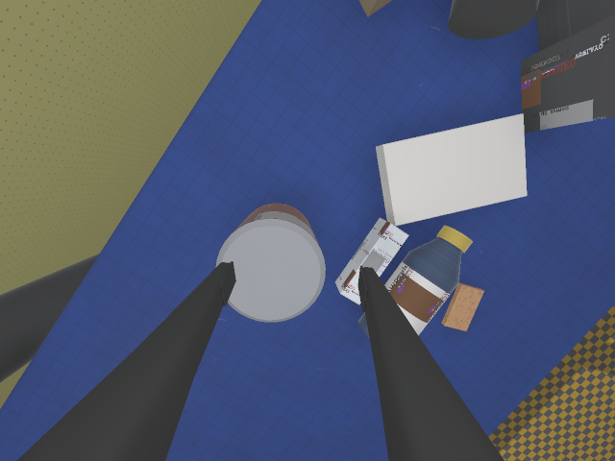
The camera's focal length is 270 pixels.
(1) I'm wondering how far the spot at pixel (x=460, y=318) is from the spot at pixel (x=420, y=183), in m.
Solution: 0.17 meters
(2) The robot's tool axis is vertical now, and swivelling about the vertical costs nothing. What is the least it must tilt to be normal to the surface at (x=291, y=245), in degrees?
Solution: 0°
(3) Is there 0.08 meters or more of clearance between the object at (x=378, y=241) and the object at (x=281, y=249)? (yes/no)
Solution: no
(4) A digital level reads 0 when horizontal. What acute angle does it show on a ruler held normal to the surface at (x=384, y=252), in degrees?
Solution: 90°
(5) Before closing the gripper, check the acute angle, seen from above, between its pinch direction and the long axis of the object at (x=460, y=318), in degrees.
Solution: 74°
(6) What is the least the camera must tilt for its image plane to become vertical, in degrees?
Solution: 78°
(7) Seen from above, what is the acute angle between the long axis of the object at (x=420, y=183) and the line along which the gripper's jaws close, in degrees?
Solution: 14°
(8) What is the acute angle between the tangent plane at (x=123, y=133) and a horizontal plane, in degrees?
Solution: 90°
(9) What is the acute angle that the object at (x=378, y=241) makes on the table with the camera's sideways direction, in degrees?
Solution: 57°
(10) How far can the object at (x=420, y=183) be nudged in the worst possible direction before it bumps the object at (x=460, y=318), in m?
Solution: 0.09 meters
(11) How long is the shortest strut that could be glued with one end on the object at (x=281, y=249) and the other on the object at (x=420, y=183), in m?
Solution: 0.08 meters
